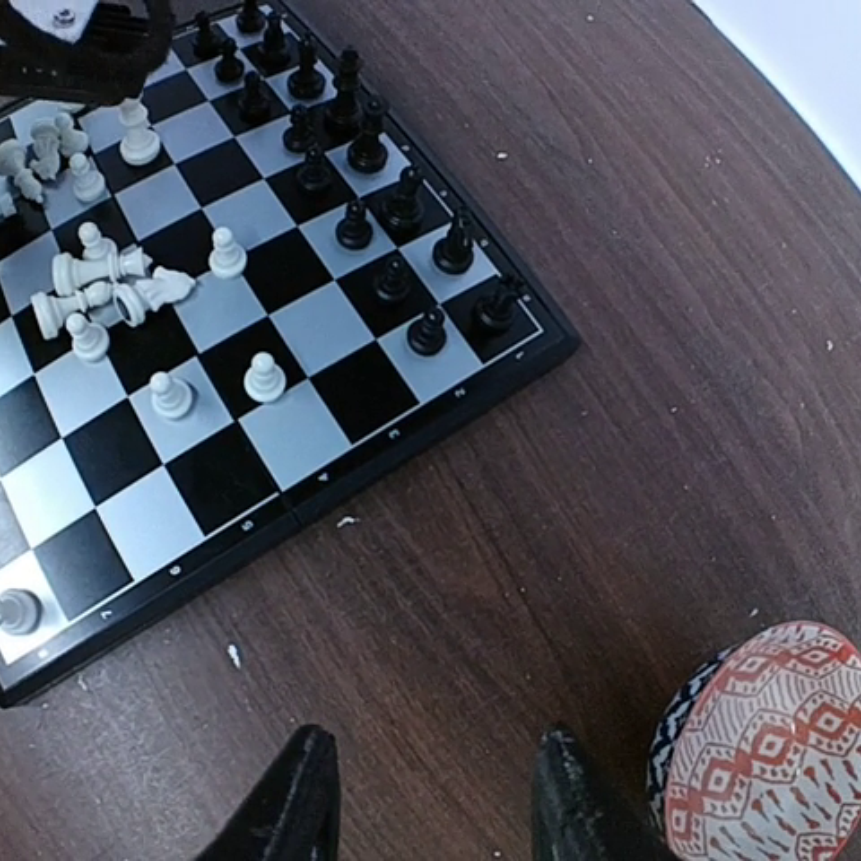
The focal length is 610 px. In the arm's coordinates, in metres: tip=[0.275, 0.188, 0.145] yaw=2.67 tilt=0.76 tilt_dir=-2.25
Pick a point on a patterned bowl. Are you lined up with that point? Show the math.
Patterned bowl: pixel (765, 748)
Spot straight below the gripper: (366, 682)
Error right in the image ~ 0.178 m
Error up in the image ~ -0.048 m
Image right, in the arm's axes = (cos(yaw), sin(yaw)) = (cos(2.67), sin(2.67)) = (-0.891, 0.454)
Image up, in the arm's axes = (-sin(yaw), cos(yaw)) = (-0.454, -0.891)
Move = error right * image right + error up * image up = 0.178 * (-0.891, 0.454) + (-0.048) * (-0.454, -0.891) = (-0.137, 0.124) m
Goal = tip + move = (0.275, 0.188) + (-0.137, 0.124) = (0.138, 0.312) m
Length of the move = sqrt((-0.137)**2 + 0.124**2) = 0.185 m
Lined up (within 0.02 m)? 0.185 >= 0.02, so no
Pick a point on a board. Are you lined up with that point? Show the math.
Board: pixel (51, 485)
Spot straight below the gripper: (366, 682)
Error right in the image ~ -0.125 m
Error up in the image ~ 0.067 m
Image right, in the arm's axes = (cos(yaw), sin(yaw)) = (cos(2.67), sin(2.67)) = (-0.891, 0.454)
Image up, in the arm's axes = (-sin(yaw), cos(yaw)) = (-0.454, -0.891)
Move = error right * image right + error up * image up = -0.125 * (-0.891, 0.454) + 0.067 * (-0.454, -0.891) = (0.081, -0.116) m
Goal = tip + move = (0.275, 0.188) + (0.081, -0.116) = (0.356, 0.072) m
Length of the move = sqrt(0.081**2 + (-0.116)**2) = 0.141 m
Lined up (within 0.02 m)? 0.141 >= 0.02, so no
